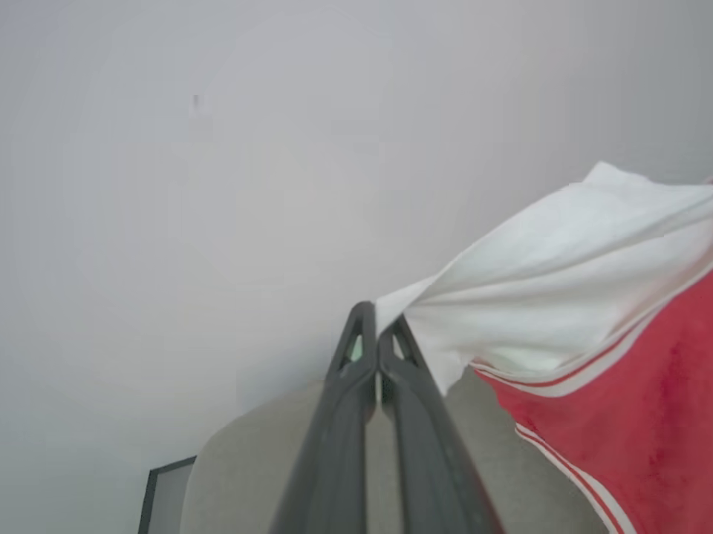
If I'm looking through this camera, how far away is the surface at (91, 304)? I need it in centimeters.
47.0

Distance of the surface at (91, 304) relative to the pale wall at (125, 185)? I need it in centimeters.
17.8

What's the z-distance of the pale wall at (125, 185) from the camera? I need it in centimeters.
38.7

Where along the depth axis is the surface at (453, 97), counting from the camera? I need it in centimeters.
35.9

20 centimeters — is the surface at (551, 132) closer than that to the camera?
No

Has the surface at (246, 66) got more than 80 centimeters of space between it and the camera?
No

